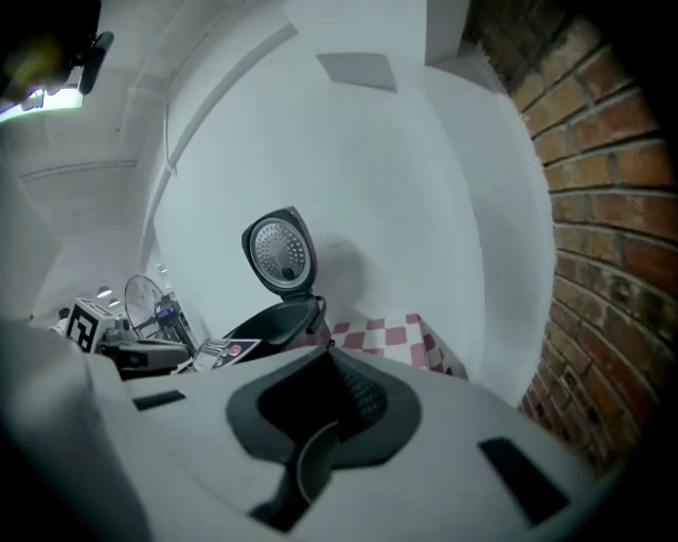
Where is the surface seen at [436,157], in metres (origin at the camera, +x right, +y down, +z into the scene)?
(0.263, -0.287, 0.309)

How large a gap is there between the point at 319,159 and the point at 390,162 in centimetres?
23.5

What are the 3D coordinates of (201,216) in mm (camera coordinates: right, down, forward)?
(-799, -336, 792)

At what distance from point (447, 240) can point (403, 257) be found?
0.144m

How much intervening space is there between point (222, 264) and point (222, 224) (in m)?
0.231

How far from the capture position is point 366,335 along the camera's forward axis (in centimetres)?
51.0

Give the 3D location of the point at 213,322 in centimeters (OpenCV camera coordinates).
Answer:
(-98.6, 42.5, 111.8)

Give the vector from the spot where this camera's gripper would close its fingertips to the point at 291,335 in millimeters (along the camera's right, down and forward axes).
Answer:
(-73, 73, 193)

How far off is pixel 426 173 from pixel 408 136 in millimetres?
125

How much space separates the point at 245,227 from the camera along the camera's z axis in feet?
2.238

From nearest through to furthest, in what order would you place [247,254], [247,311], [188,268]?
1. [247,254]
2. [247,311]
3. [188,268]

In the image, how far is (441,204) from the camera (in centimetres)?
38.5

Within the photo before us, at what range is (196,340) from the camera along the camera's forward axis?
1.512m

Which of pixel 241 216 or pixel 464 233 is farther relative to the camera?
pixel 241 216

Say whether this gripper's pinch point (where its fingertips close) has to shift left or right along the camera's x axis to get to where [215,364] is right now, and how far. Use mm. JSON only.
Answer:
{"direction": "left", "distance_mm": 193}

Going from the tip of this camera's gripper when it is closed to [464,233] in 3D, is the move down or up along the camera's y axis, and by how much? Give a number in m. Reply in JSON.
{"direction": "up", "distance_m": 0.144}

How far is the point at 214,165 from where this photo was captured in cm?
65.2

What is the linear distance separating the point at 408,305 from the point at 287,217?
0.479 m

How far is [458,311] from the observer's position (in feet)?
1.467

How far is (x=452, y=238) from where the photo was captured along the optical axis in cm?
39.6

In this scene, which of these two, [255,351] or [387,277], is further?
[387,277]

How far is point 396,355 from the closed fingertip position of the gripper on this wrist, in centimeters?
36.5

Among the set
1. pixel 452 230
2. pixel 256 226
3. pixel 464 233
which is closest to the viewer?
pixel 464 233

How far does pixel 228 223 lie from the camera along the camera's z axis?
0.720 metres

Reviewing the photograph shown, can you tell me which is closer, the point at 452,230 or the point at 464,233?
the point at 464,233

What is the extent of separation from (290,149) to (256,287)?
642 millimetres

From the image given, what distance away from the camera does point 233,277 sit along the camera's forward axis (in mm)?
823
